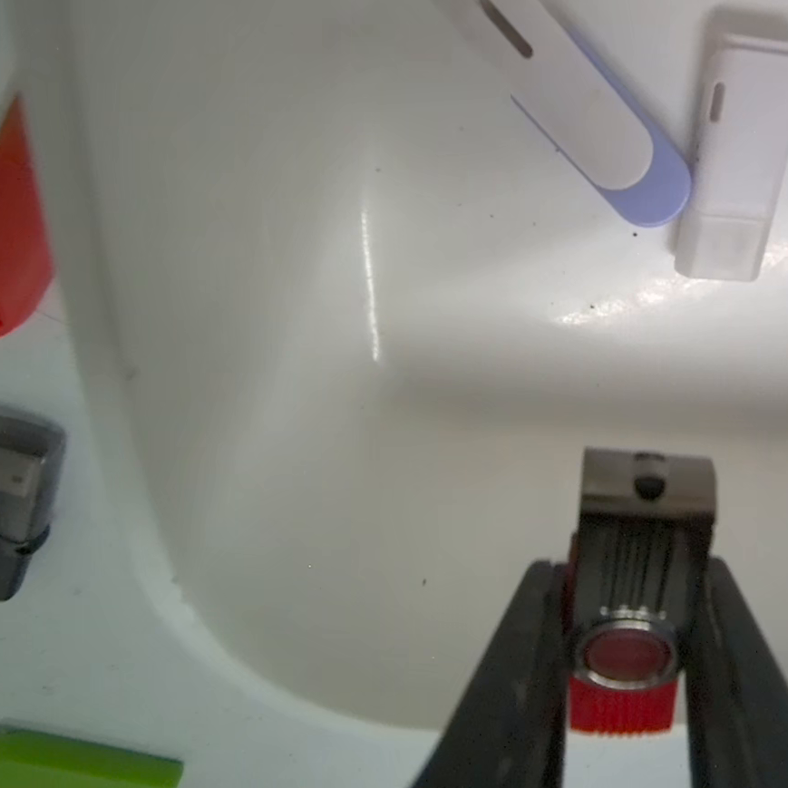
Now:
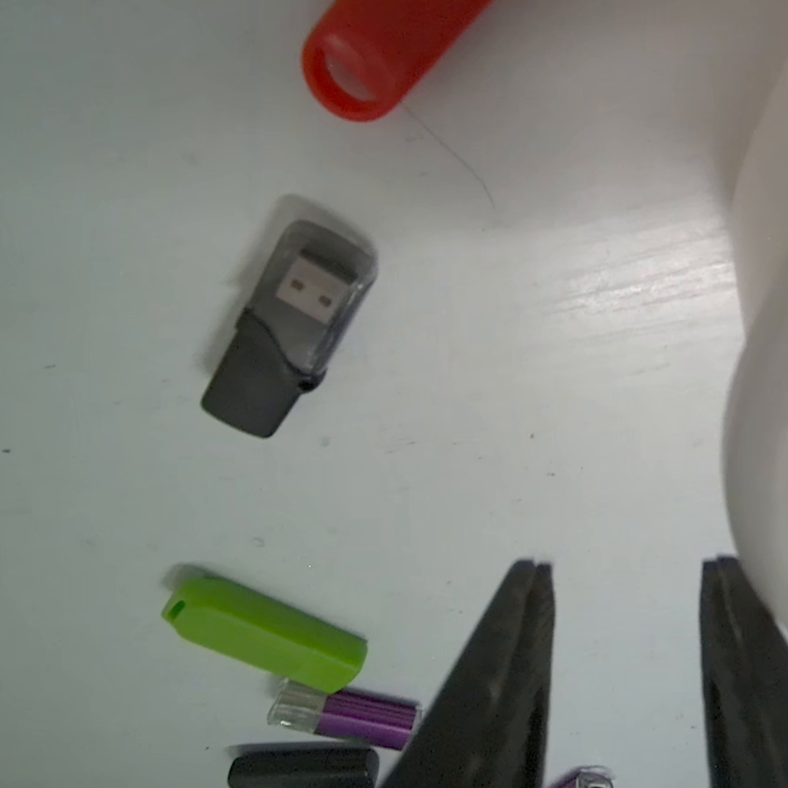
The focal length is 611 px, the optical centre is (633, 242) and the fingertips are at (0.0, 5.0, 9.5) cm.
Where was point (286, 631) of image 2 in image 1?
[92, 769]
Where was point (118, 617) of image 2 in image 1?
out of view
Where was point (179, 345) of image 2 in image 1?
out of view
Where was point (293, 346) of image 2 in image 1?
[1, 521]
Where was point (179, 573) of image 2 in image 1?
out of view
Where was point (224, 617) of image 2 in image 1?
[27, 767]
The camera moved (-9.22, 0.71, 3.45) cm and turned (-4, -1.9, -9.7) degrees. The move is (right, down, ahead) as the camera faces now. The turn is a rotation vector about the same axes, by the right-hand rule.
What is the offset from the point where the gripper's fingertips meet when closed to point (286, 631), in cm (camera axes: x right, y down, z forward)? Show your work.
In image 1: (92, 769)
Lens distortion: small
With the camera's turn undone = (92, 769) rotated by (4, 1.9, 9.7) degrees = (82, 598)
Disparity in x = 82 - 286 = -204 px
Pixels from centre = 82 - 633 = -551 px
Depth = (focal length × move right - pixels from centre × move ahead) / disparity = (611 × (-9.22) - (-551) × 3.45) / (-204) = (-5633.42 - (-1900.95)) / (-204) = -3732.47 / (-204) = 18.3 cm
Right of the camera ≈ -10.4 cm
Down from the camera ≈ 10.9 cm
From the fingertips = (right, down, depth) - fingertips = (-10.4, 10.9, 18.3) - (0.0, 5.0, 9.5) = (-10.4, 5.9, 8.8) cm
Between the fingers? no
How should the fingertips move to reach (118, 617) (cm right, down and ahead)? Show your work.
In image 1: out of view, so can't triangulate
Depth ≈ 18.7 cm
Right of the camera ≈ -15.8 cm
Down from the camera ≈ 10.8 cm
From the fingertips = (right, down, depth) - fingertips = (-15.8, 10.8, 18.7) - (0.0, 5.0, 9.5) = (-15.8, 5.8, 9.2) cm
Between the fingers? no
